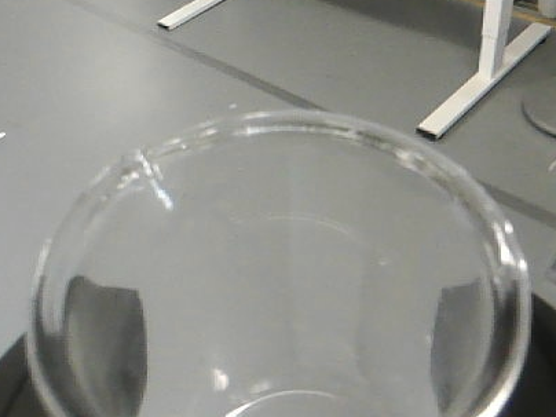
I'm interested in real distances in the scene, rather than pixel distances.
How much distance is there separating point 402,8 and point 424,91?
19.51 inches

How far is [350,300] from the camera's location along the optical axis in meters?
0.139

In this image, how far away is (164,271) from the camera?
129 mm

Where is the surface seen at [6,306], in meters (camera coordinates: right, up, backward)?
(-0.571, -0.204, -1.476)

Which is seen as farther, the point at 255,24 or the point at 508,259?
the point at 255,24

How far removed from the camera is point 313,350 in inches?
5.57

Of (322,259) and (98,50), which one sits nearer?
(322,259)

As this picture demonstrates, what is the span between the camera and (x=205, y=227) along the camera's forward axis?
0.133 meters

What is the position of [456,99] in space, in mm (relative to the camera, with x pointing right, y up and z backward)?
(483, 295, -1822)

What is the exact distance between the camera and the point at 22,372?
0.097 meters

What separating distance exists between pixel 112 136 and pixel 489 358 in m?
1.858

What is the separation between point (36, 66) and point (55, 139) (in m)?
0.422

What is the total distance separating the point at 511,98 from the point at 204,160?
1888mm

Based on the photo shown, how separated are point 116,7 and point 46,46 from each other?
31.2 cm

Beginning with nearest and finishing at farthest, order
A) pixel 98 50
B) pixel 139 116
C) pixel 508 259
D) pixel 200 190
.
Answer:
1. pixel 508 259
2. pixel 200 190
3. pixel 139 116
4. pixel 98 50

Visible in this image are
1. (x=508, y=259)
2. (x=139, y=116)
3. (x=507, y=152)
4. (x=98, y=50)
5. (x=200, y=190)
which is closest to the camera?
(x=508, y=259)

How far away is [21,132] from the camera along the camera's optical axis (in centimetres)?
192.4

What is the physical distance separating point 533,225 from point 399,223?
4.946 feet

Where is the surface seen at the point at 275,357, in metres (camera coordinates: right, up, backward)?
(0.000, -0.030, -0.142)

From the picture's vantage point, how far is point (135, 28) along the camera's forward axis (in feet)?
7.597

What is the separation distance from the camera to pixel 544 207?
156.7 centimetres

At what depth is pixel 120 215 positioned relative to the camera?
120 millimetres
